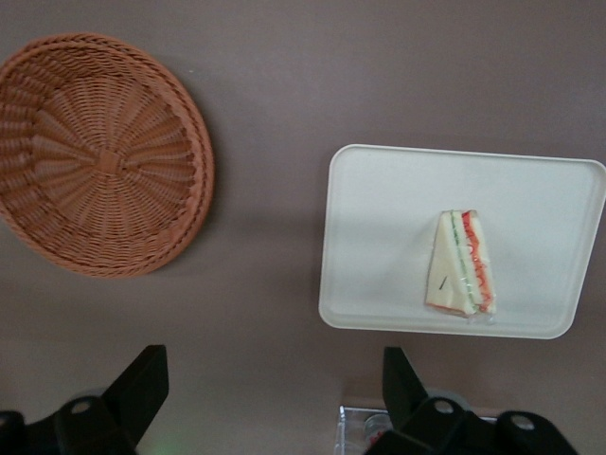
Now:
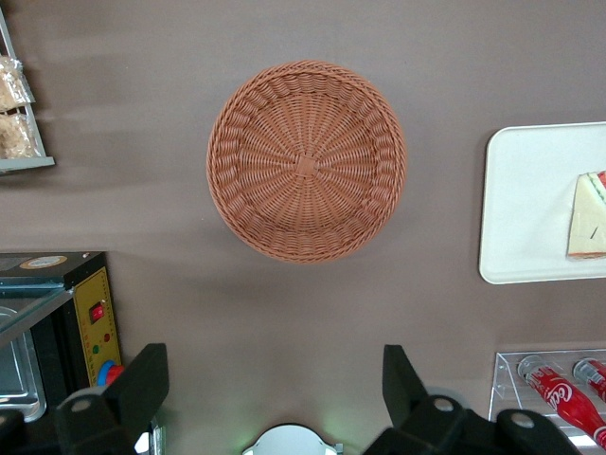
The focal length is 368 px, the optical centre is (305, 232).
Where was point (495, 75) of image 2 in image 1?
[343, 80]
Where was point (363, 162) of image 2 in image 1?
[176, 166]
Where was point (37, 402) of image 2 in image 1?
out of view
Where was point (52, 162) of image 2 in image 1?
out of view
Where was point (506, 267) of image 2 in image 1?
[352, 309]
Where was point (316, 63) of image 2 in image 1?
[103, 38]
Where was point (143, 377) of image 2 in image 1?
on the gripper
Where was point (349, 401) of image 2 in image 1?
[170, 439]
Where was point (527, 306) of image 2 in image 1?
[378, 356]
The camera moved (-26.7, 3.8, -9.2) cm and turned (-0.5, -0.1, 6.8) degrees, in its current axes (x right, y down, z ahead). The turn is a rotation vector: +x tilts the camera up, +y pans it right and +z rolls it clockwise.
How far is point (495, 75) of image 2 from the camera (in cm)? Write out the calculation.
Match in image 1: (343, 80)
Lens distortion: small
With the camera's turn undone = (343, 80) rotated by (0.5, 0.1, -6.8) degrees = (325, 73)
Shift in x = 325 − 495 = -170 px
Pixels from centre = 325 − 305 = 20 px
Depth = (focal length × move right − pixels from centre × move ahead) / shift = (368 × (-26.7) − 20 × (-9.2)) / (-170) = (-9825.6 − (-184)) / (-170) = -9641.6 / (-170) = 56.7 cm
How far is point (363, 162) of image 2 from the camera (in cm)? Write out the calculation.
Match in image 1: (176, 166)
Lens distortion: small
With the camera's turn undone = (176, 166) rotated by (0.5, 0.1, -6.8) degrees = (169, 178)
Shift in x = 169 − 363 = -194 px
Pixels from centre = 169 − 305 = -136 px
Depth = (focal length × move right − pixels from centre × move ahead) / shift = (368 × (-26.7) − (-136) × (-9.2)) / (-194) = (-9825.6 − 1251.2) / (-194) = -11076.8 / (-194) = 57.1 cm
